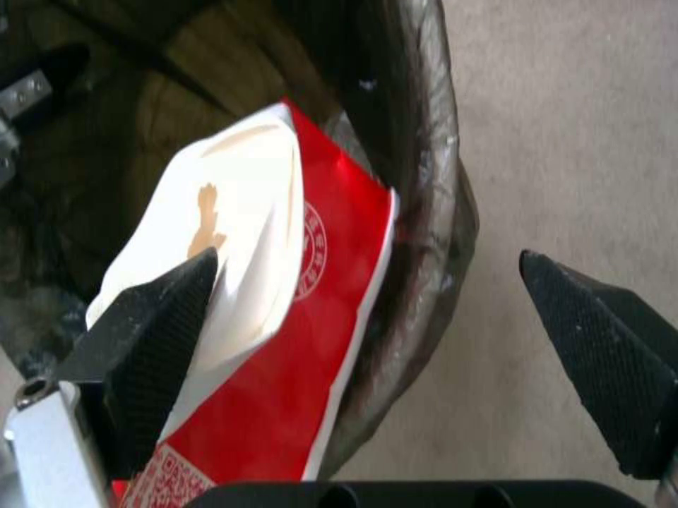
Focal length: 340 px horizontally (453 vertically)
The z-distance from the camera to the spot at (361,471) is 14 in.
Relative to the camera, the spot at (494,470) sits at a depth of 13 in.
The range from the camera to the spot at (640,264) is 14 in.
